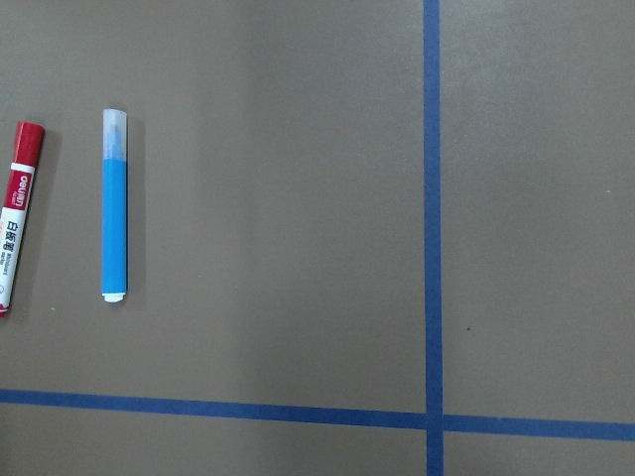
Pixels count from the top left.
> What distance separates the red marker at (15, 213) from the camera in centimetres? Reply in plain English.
Approximately 33.2 cm.
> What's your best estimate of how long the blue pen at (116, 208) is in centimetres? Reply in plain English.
About 13.5 cm, I think.
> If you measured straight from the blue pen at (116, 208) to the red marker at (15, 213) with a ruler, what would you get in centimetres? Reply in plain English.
8.1 cm or so.
